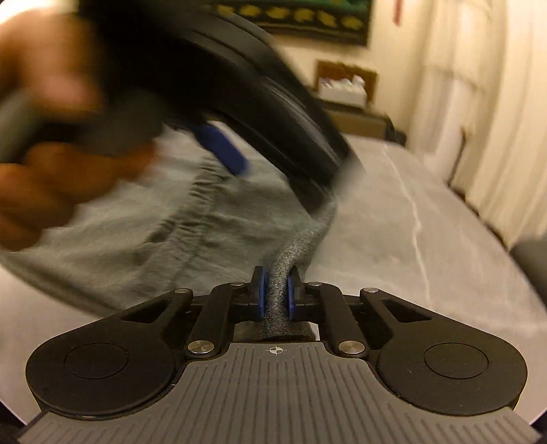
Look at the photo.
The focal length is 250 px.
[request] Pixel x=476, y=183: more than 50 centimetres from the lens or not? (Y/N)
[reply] Y
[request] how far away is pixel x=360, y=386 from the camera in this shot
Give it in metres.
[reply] Approximately 0.047 metres.
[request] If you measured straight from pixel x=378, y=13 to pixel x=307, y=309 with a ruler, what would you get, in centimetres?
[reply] Estimated: 183.3 centimetres.
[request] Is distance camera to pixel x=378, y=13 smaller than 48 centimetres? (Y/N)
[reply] N
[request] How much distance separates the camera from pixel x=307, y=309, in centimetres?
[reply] Looks like 8.5 centimetres.
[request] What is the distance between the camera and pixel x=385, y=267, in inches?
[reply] Roughly 7.2 inches.
